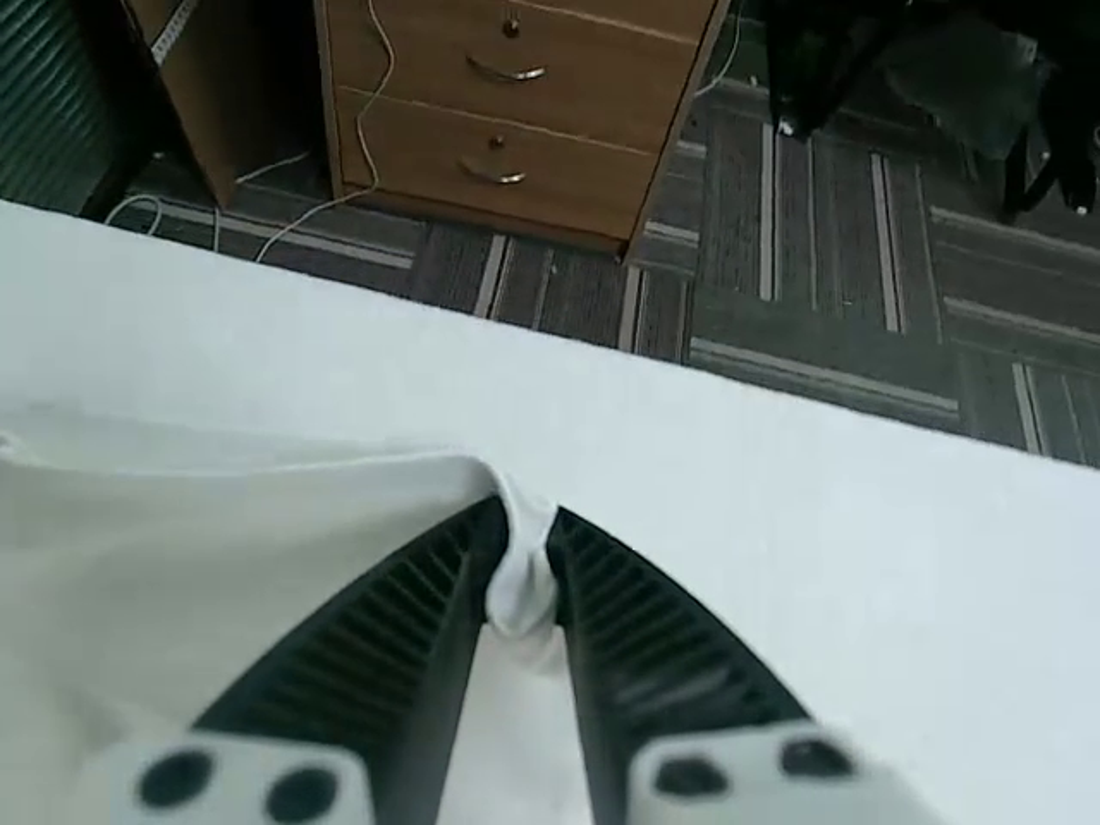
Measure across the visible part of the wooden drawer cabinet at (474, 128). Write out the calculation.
Real size ≈ 57.6 cm
Endpoints: (327, 128), (678, 128)
Apparent size = 678 - 327 = 351 px
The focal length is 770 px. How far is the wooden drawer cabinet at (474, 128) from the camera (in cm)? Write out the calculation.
Depth = focal length * real size / apparent size = 770 * 57.6 / 351 = 126.4 cm
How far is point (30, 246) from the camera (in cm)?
32.8
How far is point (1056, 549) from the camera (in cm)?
34.6
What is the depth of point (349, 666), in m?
0.094
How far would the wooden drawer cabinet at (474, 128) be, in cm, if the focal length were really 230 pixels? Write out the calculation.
Depth = focal length * real size / apparent size = 230 * 57.6 / 351 = 37.7 cm
